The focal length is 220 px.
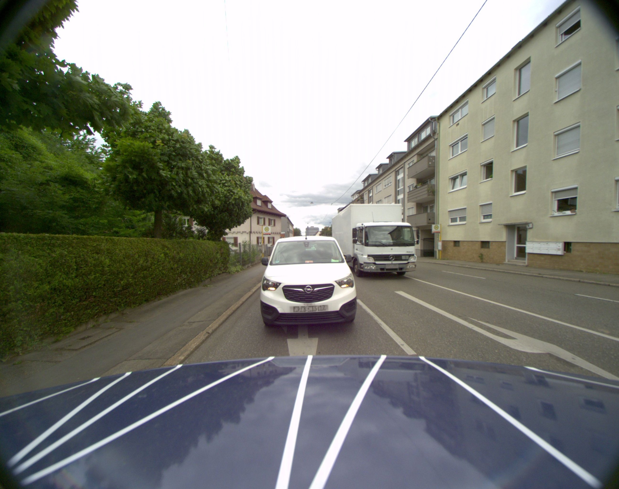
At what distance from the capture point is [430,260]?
846 inches

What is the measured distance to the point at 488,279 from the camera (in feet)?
31.7

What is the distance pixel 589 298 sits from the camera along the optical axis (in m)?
6.26

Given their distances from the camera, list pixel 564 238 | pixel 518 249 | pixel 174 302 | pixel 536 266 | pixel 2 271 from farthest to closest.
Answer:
pixel 518 249
pixel 536 266
pixel 564 238
pixel 174 302
pixel 2 271

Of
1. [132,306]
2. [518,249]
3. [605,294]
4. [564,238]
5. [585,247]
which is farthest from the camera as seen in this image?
[518,249]

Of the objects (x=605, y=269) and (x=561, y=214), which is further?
(x=561, y=214)

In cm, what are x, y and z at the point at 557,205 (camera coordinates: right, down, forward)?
(1279, -213, 1127)

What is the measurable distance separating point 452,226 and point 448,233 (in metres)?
0.76

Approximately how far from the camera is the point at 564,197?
35.6 feet

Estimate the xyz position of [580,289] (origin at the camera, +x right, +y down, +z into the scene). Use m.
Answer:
(9.67, 1.50, 7.78)

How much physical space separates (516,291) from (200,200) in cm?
1063

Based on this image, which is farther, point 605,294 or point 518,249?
point 518,249

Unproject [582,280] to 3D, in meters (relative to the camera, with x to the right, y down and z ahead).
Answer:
(11.33, 1.39, 9.07)

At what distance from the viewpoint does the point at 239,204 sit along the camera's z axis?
970cm

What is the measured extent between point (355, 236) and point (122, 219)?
433 inches

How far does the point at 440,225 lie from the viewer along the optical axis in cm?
1993

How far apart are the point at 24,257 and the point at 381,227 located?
9948mm

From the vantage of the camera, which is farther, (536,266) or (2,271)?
(536,266)

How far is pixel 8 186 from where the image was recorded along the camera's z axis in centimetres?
671

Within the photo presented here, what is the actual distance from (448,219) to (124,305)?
22.4 metres

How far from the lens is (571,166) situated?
10.5 meters

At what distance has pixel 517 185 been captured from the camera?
13.6 m

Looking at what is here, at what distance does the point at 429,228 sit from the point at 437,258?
11.0ft
